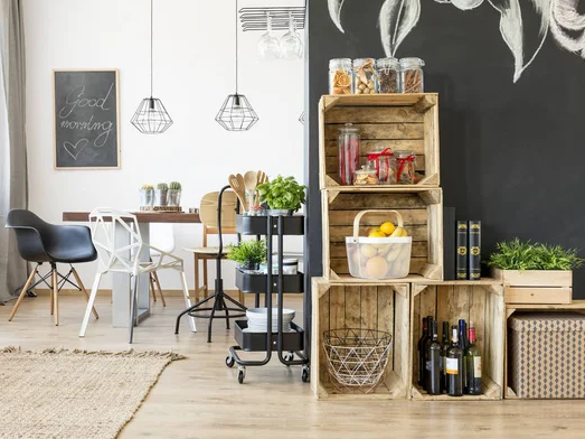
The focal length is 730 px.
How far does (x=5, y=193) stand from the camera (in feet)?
20.4

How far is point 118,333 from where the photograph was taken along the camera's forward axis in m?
4.73

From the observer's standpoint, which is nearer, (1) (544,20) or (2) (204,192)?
(1) (544,20)

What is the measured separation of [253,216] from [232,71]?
3479 millimetres

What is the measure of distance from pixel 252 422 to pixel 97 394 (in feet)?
2.59

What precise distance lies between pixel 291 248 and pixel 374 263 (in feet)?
11.6

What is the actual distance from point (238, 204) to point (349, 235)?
1408 mm

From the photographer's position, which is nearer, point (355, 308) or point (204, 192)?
point (355, 308)

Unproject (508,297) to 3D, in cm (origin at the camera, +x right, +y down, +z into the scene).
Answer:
(94, 34, 320)

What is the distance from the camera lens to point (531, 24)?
3403 mm

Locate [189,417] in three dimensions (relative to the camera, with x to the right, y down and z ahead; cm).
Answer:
(-40, 77, 286)

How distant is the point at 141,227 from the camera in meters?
5.24

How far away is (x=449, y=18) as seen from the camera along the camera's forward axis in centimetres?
341

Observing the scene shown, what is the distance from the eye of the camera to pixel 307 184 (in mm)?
3553

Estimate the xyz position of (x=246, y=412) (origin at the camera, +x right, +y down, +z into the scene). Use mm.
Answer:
(-183, 770, 2924)

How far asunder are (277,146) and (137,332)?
2.52 m

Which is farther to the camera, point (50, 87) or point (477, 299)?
point (50, 87)

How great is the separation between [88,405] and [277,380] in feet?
2.99

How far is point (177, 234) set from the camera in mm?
6706

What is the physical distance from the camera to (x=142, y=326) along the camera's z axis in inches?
197

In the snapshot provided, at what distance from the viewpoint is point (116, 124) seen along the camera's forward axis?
262 inches
